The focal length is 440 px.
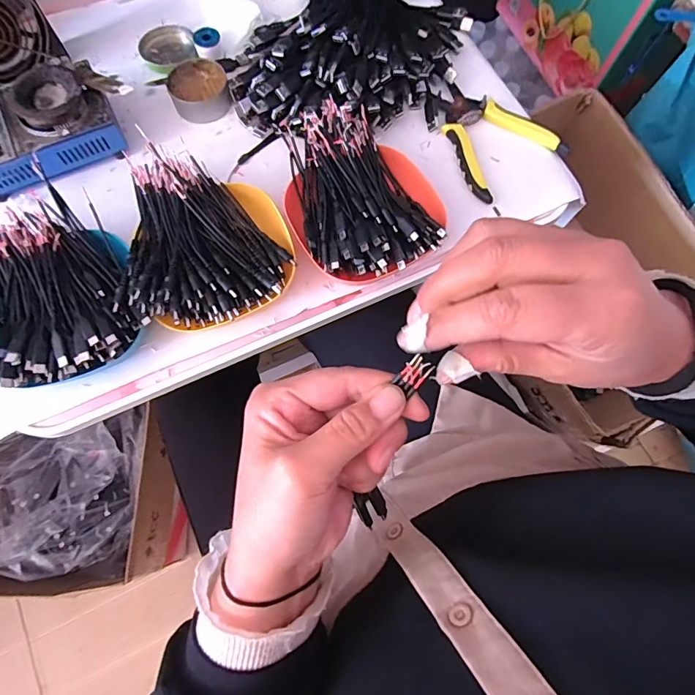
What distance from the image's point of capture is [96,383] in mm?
393

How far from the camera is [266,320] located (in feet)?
1.345

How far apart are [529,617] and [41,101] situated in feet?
1.870

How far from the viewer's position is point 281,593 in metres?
0.218

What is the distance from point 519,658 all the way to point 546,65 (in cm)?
99.5

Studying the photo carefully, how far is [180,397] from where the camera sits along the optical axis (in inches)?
24.07

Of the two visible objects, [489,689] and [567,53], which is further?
[567,53]

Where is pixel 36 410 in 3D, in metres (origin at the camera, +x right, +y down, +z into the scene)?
(-0.268, 0.055, 0.381)

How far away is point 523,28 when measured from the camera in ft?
2.869

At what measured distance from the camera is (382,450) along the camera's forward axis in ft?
0.699

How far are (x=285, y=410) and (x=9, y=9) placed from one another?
0.542 metres

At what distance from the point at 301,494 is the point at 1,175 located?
1.506 feet

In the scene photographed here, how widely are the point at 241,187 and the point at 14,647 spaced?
899 millimetres

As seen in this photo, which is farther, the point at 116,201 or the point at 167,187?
the point at 116,201

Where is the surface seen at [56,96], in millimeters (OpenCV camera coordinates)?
(-282, -243, 429)

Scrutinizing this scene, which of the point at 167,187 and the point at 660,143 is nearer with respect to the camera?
the point at 167,187

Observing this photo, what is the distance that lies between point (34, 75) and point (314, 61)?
0.890ft

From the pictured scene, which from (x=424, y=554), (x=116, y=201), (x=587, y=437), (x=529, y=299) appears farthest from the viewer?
(x=587, y=437)

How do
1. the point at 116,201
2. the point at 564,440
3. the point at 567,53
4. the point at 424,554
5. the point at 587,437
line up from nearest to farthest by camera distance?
the point at 424,554
the point at 564,440
the point at 116,201
the point at 587,437
the point at 567,53

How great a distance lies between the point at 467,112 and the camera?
19.06 inches

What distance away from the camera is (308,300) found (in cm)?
41.7

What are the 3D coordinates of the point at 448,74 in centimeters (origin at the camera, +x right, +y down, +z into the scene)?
(11.3, -30.3, 49.1)

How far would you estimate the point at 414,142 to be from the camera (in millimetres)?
481
